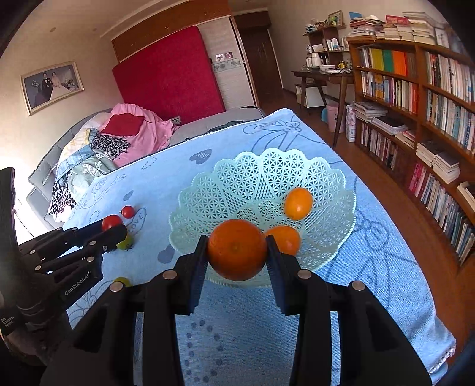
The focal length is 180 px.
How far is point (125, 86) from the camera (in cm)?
253.3
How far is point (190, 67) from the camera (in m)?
2.441
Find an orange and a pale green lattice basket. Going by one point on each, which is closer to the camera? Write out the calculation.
Orange: at (236, 250), depth ≈ 9.9 cm
Pale green lattice basket: at (237, 184), depth ≈ 28.9 cm
Depths: 9.9 < 28.9
Closer to the camera: orange
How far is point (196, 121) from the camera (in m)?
2.225
